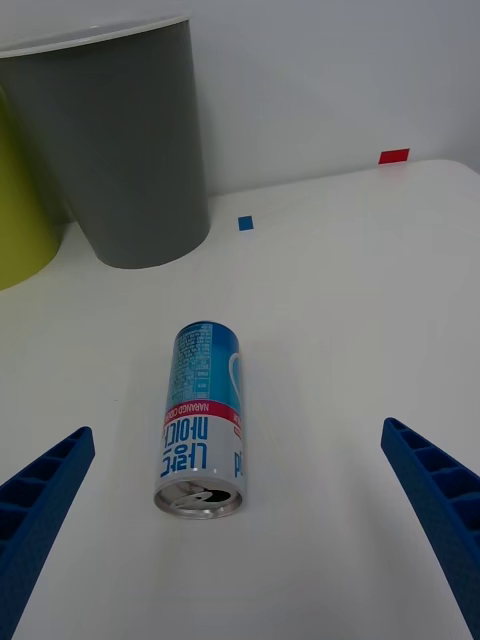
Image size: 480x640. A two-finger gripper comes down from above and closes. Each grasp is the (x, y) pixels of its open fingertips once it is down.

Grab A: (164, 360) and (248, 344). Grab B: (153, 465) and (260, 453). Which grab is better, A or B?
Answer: B

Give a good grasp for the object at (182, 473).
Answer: [[159, 417], [256, 409]]

